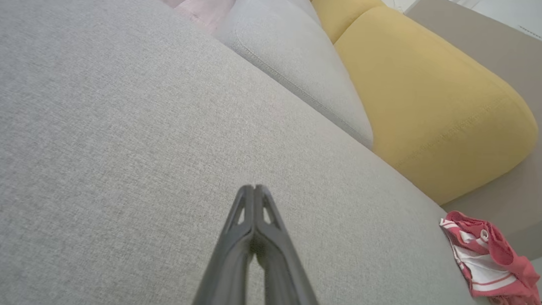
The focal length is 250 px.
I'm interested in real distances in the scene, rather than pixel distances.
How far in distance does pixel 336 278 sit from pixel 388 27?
4.161ft

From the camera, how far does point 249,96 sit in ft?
1.122

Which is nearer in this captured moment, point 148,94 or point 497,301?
point 148,94

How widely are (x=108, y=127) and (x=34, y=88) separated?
2.25 inches

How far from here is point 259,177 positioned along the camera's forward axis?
0.815 feet

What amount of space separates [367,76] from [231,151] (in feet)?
3.364

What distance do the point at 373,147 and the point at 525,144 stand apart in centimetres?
39.1

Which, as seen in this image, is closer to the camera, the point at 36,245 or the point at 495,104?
the point at 36,245

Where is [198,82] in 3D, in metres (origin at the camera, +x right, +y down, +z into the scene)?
(-0.085, -0.083, 0.289)

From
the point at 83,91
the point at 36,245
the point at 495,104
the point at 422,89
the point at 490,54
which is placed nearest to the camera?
the point at 36,245

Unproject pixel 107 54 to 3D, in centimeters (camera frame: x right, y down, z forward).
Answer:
(-15.9, -9.6, 23.1)

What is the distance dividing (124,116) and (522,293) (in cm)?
66.0

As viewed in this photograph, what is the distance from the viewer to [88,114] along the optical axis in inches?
7.00

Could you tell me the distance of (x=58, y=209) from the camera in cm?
13.2

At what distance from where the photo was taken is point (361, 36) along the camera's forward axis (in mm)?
1337

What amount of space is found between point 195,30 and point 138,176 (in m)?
0.311

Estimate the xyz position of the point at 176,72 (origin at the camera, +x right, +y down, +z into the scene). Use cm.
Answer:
(-10.7, -9.0, 27.6)

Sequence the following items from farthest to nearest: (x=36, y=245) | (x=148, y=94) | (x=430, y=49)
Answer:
1. (x=430, y=49)
2. (x=148, y=94)
3. (x=36, y=245)

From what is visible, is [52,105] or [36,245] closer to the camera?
[36,245]

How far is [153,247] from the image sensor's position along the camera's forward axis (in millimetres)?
153

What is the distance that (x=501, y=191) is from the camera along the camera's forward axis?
30.35 inches

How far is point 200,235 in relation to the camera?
0.578 feet

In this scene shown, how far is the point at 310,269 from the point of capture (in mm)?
221
